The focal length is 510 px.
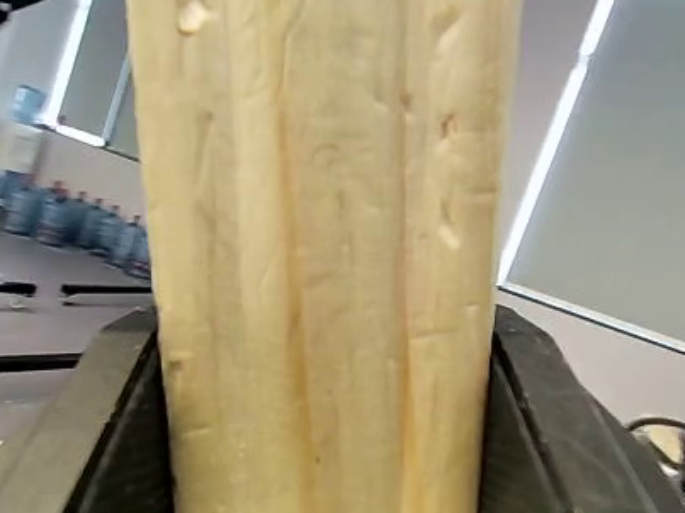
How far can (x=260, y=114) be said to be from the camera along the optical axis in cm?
6.0

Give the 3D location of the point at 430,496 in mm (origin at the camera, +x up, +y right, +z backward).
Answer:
(-33, 12, -70)

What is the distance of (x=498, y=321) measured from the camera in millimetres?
75

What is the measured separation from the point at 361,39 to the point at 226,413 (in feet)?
0.162

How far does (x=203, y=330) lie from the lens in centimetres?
6.6

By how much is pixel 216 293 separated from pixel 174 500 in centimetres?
3.1

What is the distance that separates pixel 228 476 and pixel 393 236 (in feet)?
0.129

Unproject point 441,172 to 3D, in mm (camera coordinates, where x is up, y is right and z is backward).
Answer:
(10, 12, -62)

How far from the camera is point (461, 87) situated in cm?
6.1

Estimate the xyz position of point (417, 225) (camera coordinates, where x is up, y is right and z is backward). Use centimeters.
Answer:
(0.4, 0.9, -6.2)

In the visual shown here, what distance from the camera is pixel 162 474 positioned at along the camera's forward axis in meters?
0.069

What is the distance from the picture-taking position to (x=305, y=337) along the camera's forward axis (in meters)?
0.065

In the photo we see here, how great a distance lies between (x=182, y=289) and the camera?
6.5cm

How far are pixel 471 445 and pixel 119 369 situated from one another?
47 millimetres

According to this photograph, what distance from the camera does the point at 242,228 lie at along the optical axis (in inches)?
2.45

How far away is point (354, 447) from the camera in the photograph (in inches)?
2.68

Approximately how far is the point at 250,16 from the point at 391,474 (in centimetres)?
6.0
